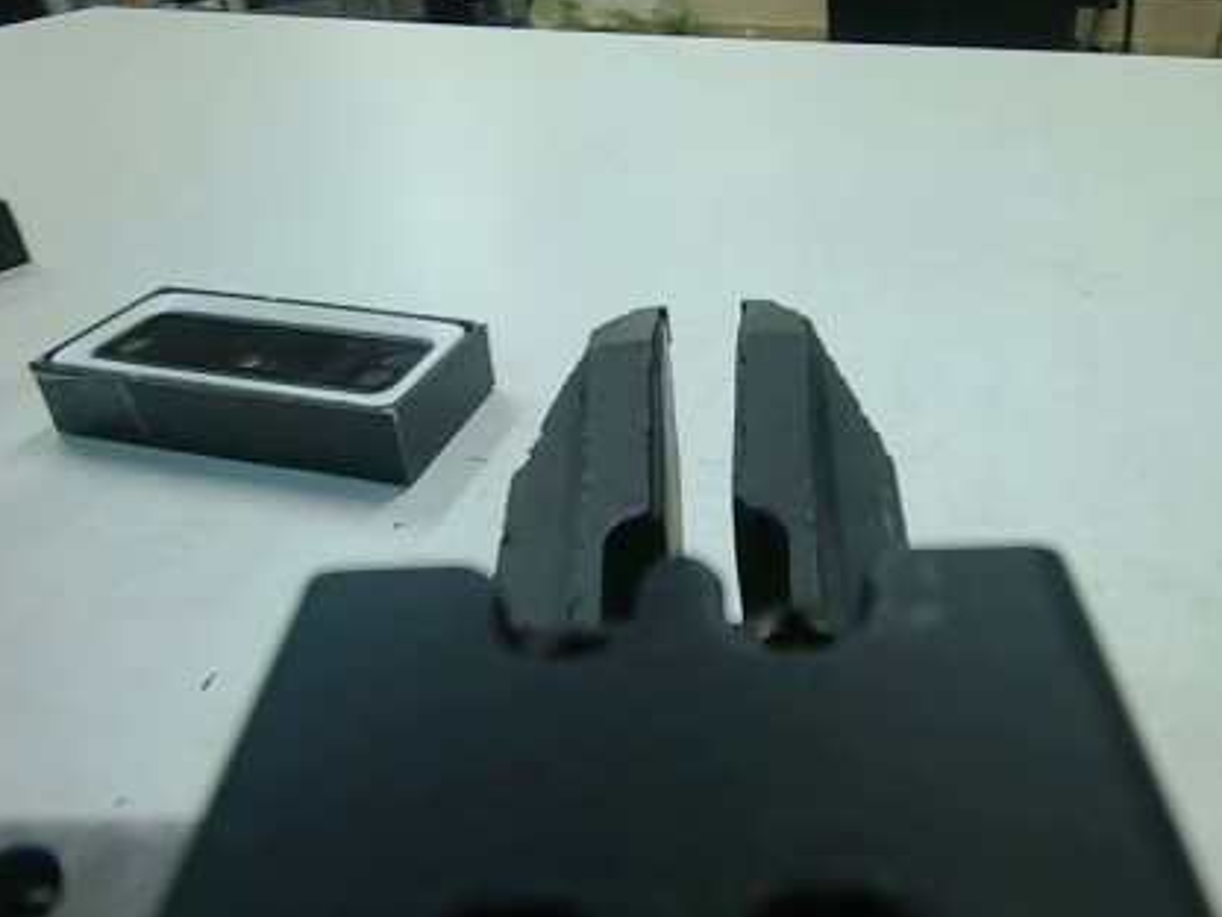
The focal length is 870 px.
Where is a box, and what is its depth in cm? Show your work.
Pixel: (268, 386)
Endpoints: (43, 353), (475, 408)
Apparent span = sqrt((475 - 43)^2 + (408 - 353)^2) = 435 px
Real span: about 11.3 cm
Distance = focal length * real span / apparent span = 870 * 11.3 / 435 = 22.6 cm
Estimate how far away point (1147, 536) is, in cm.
20.2
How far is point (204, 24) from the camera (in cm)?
79.5
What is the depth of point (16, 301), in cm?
31.2
